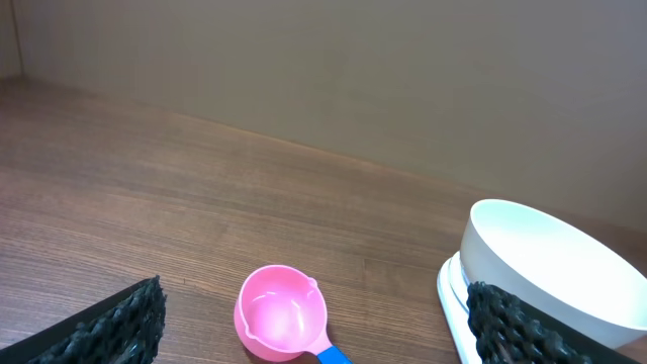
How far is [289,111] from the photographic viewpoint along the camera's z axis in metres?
0.591

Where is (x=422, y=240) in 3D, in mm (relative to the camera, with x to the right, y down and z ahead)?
(133, 79, 448)

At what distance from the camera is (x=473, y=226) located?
306mm

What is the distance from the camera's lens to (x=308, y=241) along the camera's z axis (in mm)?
388

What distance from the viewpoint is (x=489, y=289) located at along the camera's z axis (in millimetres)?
91

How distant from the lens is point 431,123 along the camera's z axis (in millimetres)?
582

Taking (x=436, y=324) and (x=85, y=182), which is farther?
(x=85, y=182)

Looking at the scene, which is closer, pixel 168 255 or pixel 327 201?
pixel 168 255

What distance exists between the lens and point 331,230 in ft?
1.367

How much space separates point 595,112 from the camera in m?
0.550

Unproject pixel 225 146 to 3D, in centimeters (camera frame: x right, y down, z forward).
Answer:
(-16.3, -6.0, 54.1)

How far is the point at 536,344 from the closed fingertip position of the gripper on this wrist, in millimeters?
53

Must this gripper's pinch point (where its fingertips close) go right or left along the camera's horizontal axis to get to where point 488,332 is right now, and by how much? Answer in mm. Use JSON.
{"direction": "right", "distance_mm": 47}

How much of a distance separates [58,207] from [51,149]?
0.129m

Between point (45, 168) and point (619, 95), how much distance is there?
83.5cm

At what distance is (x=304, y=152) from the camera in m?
0.594

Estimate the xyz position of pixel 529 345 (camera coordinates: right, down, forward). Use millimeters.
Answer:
(46, 37, 73)

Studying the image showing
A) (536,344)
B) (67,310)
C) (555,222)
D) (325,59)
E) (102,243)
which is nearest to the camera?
(536,344)

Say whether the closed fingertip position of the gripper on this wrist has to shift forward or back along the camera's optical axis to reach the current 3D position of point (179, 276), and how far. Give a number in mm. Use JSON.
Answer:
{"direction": "forward", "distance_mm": 204}

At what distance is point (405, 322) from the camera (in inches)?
12.60

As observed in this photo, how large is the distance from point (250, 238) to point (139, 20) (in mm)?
432

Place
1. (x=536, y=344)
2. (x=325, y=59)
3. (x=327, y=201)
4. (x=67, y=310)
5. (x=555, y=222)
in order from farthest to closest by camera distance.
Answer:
(x=325, y=59), (x=327, y=201), (x=555, y=222), (x=67, y=310), (x=536, y=344)

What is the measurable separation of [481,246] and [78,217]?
39.1 cm

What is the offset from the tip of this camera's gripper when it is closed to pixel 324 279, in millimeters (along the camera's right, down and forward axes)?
(0, 67, 246)

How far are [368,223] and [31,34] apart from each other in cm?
64.9

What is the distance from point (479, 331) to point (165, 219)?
1.118ft

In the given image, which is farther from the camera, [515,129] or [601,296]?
[515,129]
